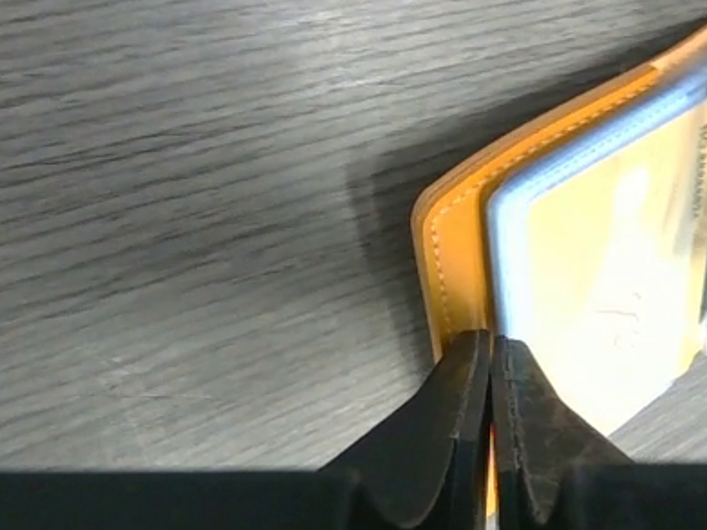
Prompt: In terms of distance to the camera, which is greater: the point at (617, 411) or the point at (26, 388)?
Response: The point at (617, 411).

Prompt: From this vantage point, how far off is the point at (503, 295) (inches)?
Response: 5.6 in.

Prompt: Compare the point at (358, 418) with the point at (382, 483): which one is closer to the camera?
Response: The point at (382, 483).

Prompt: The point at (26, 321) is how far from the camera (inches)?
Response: 4.6 in.

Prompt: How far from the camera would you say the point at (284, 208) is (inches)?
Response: 5.0 in.

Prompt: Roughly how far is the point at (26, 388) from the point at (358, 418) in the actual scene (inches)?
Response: 2.5 in.

